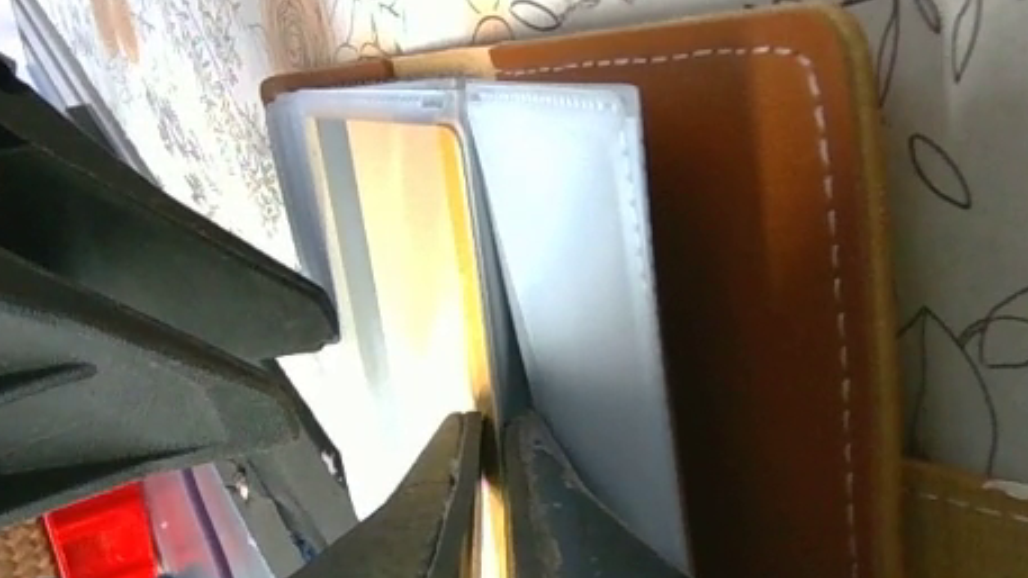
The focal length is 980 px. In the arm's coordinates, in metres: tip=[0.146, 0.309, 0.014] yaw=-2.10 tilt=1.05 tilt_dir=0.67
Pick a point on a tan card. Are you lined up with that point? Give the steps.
Tan card: pixel (403, 268)
Going straight down, the gripper lands at: (548, 411)
Offset right in the image ≈ -0.025 m
Offset up in the image ≈ 0.018 m
Image right, in the arm's axes = (cos(yaw), sin(yaw)) = (cos(-2.10), sin(-2.10)) = (-0.505, -0.863)
Image up, in the arm's axes = (-sin(yaw), cos(yaw)) = (0.863, -0.505)
Move = offset right · image right + offset up · image up = -0.025 · (-0.505, -0.863) + 0.018 · (0.863, -0.505) = (0.028, 0.012) m
New position = tip + move = (0.146, 0.309) + (0.028, 0.012) = (0.174, 0.321) m
Distance to move = √(0.028² + 0.012²) = 0.030 m
Lined up (within 0.02 m)? 0.030 ≥ 0.02, so no
